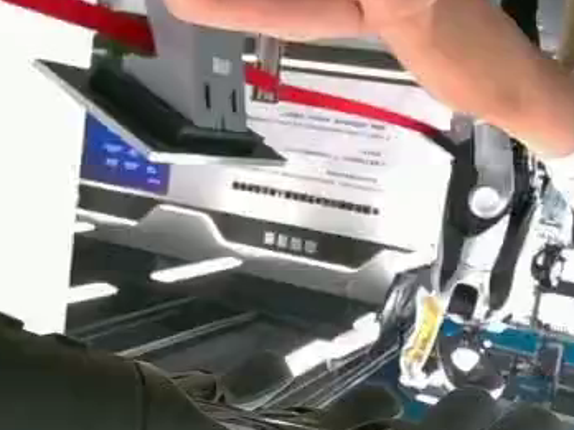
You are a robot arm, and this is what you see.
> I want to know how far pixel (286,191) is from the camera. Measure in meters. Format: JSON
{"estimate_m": 8.102}
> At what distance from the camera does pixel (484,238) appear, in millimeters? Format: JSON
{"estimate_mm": 1858}
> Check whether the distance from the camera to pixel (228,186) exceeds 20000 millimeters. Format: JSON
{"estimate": false}
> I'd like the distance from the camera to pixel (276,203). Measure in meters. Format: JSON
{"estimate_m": 8.188}
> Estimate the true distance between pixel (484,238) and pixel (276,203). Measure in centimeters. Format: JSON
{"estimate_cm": 636.3}
